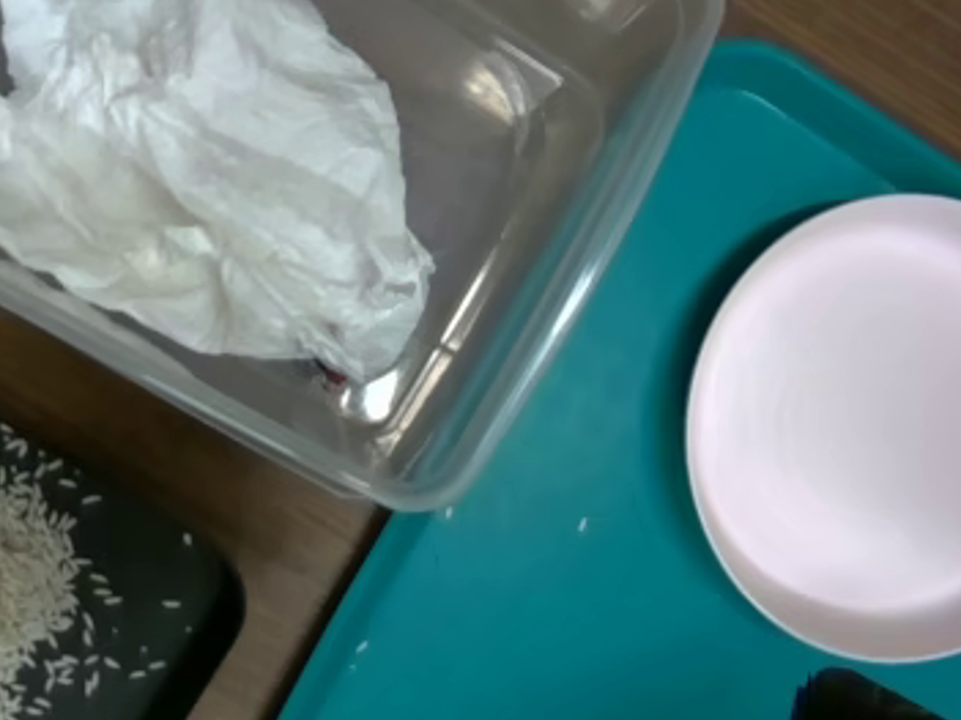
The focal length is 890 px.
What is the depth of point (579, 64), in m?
0.344
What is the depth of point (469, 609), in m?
0.357
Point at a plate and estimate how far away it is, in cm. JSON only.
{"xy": [902, 409], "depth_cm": 37.3}
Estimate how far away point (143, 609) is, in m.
0.344
